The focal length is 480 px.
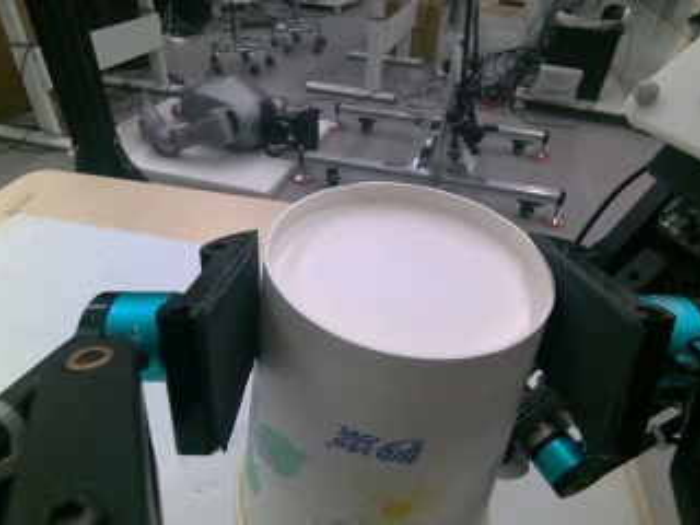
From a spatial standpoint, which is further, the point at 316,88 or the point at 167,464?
the point at 316,88

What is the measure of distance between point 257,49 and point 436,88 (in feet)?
3.775

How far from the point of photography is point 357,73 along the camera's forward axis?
9.258 feet

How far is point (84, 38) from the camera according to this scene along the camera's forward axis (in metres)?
1.043

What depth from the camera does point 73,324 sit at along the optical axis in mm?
328

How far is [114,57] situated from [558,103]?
2.153m

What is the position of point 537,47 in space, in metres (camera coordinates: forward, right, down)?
(2.489, 0.989, -1.141)

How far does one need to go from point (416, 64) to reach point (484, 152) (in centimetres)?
129.1

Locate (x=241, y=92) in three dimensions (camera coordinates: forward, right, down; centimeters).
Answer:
(175.3, -40.2, -63.1)

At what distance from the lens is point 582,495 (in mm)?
250

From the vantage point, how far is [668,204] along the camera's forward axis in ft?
0.494

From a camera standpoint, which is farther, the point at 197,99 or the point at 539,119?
the point at 539,119

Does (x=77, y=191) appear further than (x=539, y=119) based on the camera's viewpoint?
No

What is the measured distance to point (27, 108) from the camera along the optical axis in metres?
2.076

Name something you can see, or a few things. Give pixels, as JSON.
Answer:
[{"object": "top cup", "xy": [401, 287]}]

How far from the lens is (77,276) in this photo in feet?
1.208

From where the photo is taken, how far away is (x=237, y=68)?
2.675 metres

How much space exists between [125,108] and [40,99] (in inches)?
18.75
